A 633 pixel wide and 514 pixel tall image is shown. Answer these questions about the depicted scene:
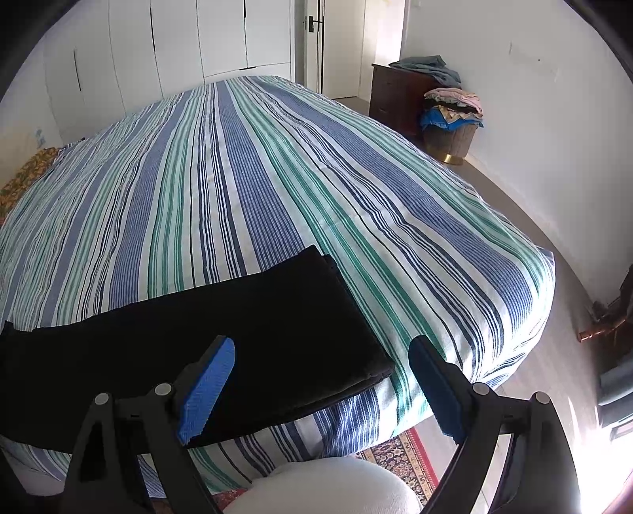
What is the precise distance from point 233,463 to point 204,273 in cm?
19.3

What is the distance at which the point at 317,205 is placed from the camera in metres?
0.309

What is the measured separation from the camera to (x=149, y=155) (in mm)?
445

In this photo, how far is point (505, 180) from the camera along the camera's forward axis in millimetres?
1224

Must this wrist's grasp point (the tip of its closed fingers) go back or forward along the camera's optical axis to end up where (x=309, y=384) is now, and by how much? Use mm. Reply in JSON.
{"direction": "forward", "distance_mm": 25}

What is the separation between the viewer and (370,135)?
452mm

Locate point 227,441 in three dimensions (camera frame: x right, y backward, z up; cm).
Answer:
(-6.7, -13.6, -12.6)

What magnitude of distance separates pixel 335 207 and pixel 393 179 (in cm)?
12.3

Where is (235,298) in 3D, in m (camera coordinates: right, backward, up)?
(-0.076, -0.211, -0.026)

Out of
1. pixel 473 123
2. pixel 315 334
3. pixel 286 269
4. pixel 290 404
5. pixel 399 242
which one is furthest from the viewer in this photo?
pixel 473 123

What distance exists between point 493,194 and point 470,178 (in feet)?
0.663

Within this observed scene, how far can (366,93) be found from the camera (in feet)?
8.159

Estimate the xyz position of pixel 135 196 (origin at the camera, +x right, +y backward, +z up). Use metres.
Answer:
(-0.345, -0.344, 0.139)

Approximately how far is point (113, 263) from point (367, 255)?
13.59 inches

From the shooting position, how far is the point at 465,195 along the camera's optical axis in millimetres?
331

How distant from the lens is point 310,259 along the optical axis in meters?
0.226

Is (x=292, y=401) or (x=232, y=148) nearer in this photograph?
(x=292, y=401)

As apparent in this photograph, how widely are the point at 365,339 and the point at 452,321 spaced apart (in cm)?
8.9

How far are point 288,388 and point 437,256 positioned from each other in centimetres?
20.4

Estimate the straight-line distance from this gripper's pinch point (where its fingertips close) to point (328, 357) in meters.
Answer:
0.045

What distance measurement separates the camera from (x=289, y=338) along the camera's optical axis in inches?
7.02

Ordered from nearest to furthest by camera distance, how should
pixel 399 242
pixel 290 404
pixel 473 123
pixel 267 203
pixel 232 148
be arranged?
pixel 290 404
pixel 399 242
pixel 267 203
pixel 232 148
pixel 473 123

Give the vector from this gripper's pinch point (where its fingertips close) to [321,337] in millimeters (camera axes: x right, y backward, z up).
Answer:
(1, -47, -14)

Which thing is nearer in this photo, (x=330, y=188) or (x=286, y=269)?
(x=286, y=269)

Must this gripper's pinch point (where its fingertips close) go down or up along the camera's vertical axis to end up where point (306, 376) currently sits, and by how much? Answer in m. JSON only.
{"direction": "down", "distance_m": 0.037}

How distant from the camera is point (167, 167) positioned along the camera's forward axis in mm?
396

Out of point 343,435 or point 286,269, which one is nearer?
point 343,435
